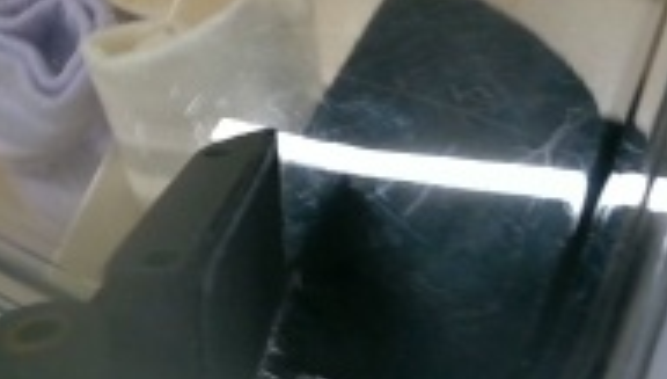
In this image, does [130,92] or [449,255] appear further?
[130,92]

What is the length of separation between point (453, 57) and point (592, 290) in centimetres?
4.1

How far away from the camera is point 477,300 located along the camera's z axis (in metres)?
0.109

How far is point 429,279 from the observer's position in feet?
0.367

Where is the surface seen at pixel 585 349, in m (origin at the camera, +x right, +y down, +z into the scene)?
(0.034, 0.021, 0.099)

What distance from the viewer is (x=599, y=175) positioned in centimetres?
10.5

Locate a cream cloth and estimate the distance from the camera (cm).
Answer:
(210, 67), 13.4 cm

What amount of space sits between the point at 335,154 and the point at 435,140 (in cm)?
1.7

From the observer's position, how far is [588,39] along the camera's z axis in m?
0.179

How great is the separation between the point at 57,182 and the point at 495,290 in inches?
4.68

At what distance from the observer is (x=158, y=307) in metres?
0.071

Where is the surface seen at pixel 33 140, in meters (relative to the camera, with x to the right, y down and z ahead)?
(-0.064, -0.011, 0.171)

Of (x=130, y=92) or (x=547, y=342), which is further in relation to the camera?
(x=130, y=92)

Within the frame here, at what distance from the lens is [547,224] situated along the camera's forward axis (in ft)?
0.347

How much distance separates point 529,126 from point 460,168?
1.2 cm

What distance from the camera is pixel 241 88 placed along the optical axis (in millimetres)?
136

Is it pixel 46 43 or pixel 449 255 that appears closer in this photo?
pixel 449 255

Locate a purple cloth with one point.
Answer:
(8, 33)

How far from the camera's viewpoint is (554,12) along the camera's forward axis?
184 millimetres
